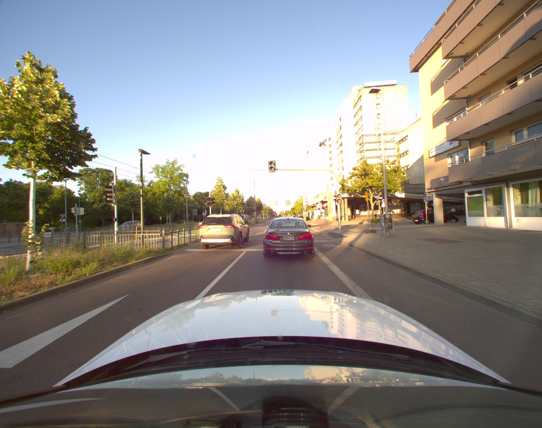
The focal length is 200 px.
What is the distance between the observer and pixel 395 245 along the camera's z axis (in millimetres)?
8323

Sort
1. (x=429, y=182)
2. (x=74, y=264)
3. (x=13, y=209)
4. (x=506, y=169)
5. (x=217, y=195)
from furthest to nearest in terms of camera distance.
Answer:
(x=13, y=209) → (x=217, y=195) → (x=429, y=182) → (x=506, y=169) → (x=74, y=264)

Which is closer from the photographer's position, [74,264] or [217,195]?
[74,264]

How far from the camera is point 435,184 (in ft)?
54.4

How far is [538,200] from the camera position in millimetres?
10599

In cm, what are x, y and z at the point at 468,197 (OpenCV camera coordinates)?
(1358, -108, 1421)

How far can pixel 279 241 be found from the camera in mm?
6620

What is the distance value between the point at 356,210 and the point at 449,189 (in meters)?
31.7

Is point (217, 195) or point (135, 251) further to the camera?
point (217, 195)

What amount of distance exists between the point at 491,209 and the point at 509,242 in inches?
275

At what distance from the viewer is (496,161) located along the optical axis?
10.4 metres

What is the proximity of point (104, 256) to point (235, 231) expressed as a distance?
15.0 feet

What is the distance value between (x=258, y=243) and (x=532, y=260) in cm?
947

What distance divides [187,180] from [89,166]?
2627 inches

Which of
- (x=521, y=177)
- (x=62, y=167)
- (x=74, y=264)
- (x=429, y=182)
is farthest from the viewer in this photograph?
(x=429, y=182)

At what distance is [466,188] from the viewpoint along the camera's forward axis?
1428 centimetres

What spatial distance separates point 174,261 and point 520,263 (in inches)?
381

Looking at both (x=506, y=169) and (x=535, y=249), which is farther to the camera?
(x=506, y=169)

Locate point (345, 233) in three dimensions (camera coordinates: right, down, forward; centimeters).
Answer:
(522, 154, 1488)

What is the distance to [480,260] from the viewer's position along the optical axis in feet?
17.5

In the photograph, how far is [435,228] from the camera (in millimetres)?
13654

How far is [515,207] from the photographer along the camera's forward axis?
37.0 ft

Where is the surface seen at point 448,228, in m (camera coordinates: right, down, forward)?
(11.43, 1.00, 13.36)
